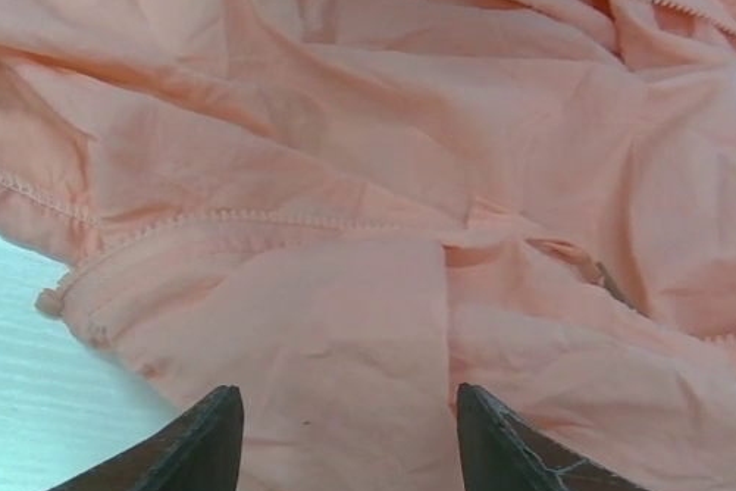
If we only count the gripper's forward direction, how far is the paler pink garment located at (334,162) from the fingertips?
Answer: 11.6 centimeters.
hand lined up w/ the paler pink garment located at (334,162) to within 3.4 centimeters? True or false?
Answer: True.
